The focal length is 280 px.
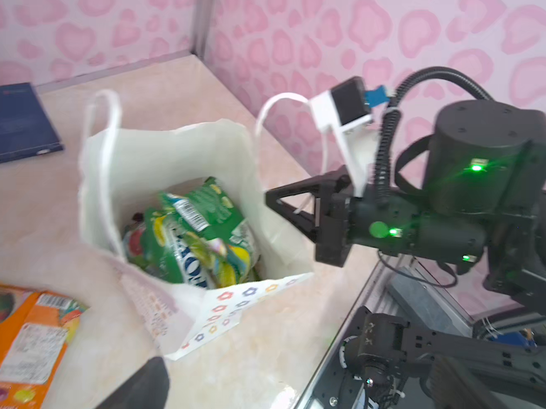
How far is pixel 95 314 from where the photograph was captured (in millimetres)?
429

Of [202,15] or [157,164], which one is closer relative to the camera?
[157,164]

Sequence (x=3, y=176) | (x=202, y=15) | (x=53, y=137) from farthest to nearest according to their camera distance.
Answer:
(x=202, y=15) > (x=53, y=137) > (x=3, y=176)

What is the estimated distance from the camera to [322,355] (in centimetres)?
50.4

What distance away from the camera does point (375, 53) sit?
1.797ft

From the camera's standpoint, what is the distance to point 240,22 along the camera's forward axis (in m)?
0.711

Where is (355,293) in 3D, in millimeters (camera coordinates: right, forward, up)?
(182, 593, -184)

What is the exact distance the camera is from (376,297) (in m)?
0.604

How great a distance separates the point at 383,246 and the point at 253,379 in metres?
0.337

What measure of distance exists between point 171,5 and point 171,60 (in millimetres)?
112

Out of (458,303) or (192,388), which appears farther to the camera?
(458,303)

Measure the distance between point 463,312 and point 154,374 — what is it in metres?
0.813

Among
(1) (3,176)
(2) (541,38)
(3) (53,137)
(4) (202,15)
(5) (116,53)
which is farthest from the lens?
(4) (202,15)

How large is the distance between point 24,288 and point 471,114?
0.545m

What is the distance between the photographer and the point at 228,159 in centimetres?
36.6

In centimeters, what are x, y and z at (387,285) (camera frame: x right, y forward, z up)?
(26.4, 61.3, -17.4)

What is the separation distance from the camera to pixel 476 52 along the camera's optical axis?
1.457ft

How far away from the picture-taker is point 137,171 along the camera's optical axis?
337 mm

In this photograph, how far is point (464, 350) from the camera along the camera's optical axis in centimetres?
35.1

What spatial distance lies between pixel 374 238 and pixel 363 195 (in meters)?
0.037

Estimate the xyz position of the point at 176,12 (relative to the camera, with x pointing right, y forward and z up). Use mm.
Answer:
(-225, 706, 429)

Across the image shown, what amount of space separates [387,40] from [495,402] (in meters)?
0.594

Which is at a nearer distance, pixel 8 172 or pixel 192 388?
pixel 192 388
